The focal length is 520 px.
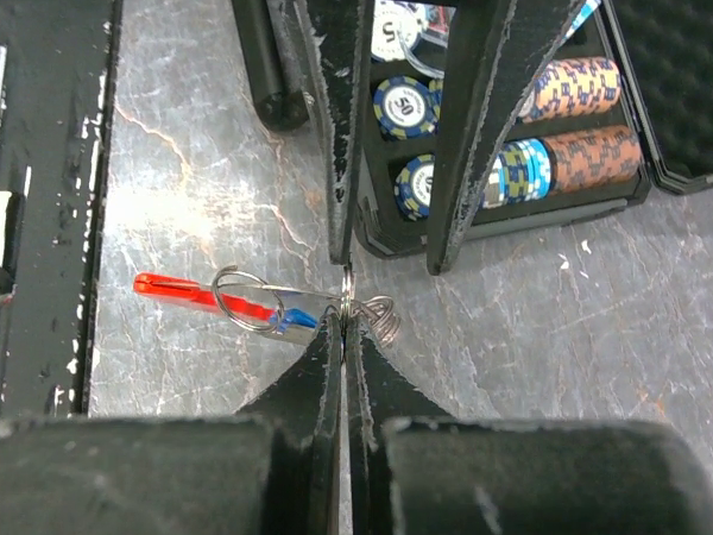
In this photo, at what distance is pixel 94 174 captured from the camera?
329 millimetres

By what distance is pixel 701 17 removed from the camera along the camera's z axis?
36.6 cm

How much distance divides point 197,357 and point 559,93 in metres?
0.289

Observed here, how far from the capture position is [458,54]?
0.131 meters

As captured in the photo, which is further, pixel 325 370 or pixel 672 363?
pixel 672 363

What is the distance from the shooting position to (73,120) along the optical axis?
330 millimetres

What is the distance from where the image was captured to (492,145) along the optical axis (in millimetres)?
116

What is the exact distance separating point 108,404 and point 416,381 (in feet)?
0.647

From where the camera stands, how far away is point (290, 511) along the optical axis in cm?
4.7

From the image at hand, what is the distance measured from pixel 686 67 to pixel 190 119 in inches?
13.90

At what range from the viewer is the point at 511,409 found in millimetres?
365

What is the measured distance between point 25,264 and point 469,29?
30.4cm

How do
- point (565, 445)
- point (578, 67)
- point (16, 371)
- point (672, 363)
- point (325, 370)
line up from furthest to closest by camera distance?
point (672, 363) > point (578, 67) > point (16, 371) > point (325, 370) > point (565, 445)

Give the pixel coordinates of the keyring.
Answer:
(248, 301)

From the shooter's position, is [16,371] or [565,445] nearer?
[565,445]

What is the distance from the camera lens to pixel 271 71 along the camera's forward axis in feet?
1.122

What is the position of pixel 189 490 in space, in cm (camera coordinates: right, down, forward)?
(-1.0, 1.4, 3.1)

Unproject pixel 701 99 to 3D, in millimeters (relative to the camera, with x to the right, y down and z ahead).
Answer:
(245, -120, 365)
